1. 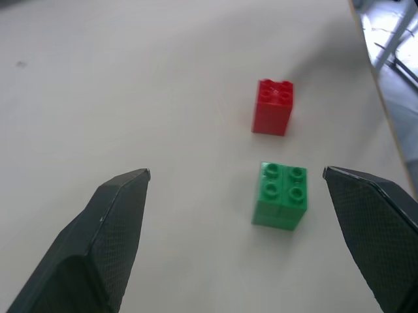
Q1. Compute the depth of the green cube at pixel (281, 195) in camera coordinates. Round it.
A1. 17cm

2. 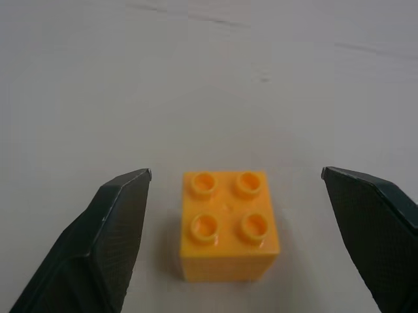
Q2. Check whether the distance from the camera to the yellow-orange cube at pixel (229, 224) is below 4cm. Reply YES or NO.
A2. NO

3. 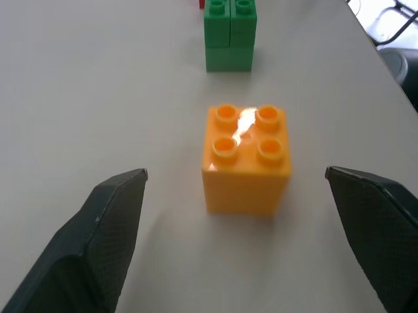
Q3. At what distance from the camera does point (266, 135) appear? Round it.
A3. 10cm

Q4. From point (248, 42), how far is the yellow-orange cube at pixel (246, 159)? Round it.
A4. 10cm

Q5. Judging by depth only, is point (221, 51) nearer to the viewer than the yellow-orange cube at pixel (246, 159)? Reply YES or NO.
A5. NO

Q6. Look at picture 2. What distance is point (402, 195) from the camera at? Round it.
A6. 7cm

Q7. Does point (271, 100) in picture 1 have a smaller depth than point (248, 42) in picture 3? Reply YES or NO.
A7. NO

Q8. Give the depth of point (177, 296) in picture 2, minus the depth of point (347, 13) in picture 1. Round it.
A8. -28cm

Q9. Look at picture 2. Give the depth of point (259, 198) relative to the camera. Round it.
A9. 9cm

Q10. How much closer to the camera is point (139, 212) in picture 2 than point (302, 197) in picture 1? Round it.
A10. 8cm

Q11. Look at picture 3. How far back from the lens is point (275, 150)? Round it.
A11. 9cm

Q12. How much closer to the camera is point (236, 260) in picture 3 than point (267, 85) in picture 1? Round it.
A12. 12cm

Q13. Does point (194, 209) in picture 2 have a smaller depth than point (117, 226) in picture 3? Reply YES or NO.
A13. NO

